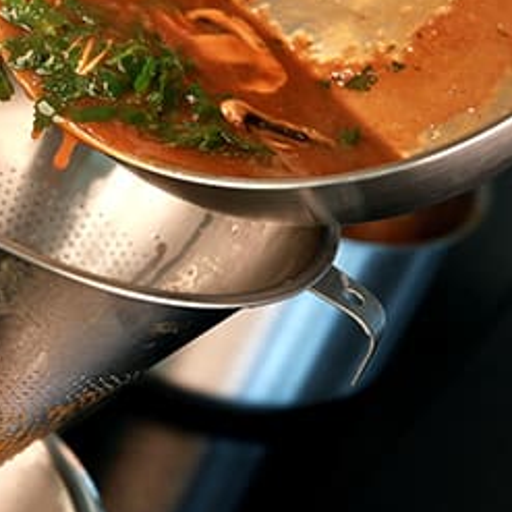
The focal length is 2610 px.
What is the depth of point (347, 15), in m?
0.96
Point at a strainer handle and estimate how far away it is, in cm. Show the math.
Position in the image: (355, 311)
Endpoints: (332, 266), (372, 361)
Apparent size = √((372 - 332)² + (361 - 266)²) = 103 px
True size ≈ 3.6 cm
Depth = focal length · true size / apparent size = 2610 · 3.6 / 103 = 91.2 cm
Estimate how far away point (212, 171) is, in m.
0.88
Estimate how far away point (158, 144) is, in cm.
89.3
